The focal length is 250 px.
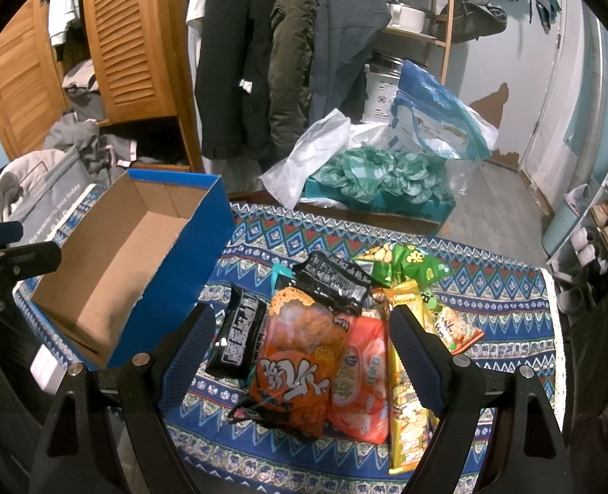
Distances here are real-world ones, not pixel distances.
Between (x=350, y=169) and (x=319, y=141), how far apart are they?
0.369 ft

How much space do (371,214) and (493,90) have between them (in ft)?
4.54

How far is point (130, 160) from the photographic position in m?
0.85

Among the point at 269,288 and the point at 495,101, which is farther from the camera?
the point at 495,101

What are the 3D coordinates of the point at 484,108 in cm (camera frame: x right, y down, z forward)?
(112.3, -85.1, 110.9)

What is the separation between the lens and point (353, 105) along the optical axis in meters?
0.60

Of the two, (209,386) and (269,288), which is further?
(269,288)

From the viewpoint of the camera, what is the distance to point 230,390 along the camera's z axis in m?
0.26

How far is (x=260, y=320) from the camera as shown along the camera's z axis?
28.5cm

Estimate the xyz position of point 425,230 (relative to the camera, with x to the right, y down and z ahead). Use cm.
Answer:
(29.1, -3.7, 56.1)

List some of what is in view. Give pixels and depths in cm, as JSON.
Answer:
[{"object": "orange crisp bag", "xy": [296, 358], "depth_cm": 21.7}, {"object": "black packet", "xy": [237, 333], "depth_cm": 26.1}, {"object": "green bag", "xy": [404, 260], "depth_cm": 29.9}, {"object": "long yellow packet", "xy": [406, 419], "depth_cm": 20.5}, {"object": "red packet", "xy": [361, 382], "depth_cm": 25.0}]

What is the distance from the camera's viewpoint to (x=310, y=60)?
43.3cm

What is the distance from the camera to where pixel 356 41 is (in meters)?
0.38

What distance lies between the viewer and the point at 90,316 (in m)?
0.31

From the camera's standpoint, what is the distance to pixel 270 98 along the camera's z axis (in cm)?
51.2

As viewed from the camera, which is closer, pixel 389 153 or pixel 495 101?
pixel 389 153

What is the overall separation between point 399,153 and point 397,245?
321 mm

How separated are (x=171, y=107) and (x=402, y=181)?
702 millimetres
